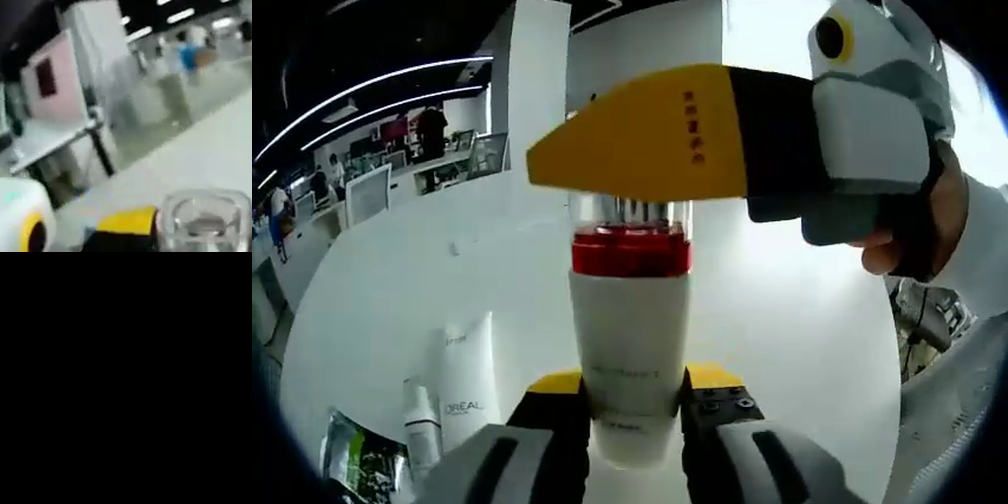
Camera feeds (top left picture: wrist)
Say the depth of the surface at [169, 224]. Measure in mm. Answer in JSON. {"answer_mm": 93}
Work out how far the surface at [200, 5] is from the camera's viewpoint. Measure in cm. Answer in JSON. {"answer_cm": 388.2}
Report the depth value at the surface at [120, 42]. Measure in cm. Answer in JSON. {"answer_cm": 373.0}
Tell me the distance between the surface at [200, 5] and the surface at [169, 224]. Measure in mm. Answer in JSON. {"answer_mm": 4489}
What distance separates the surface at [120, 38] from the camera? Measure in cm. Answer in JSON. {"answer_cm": 372.3}
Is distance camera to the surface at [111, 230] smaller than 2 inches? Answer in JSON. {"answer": false}
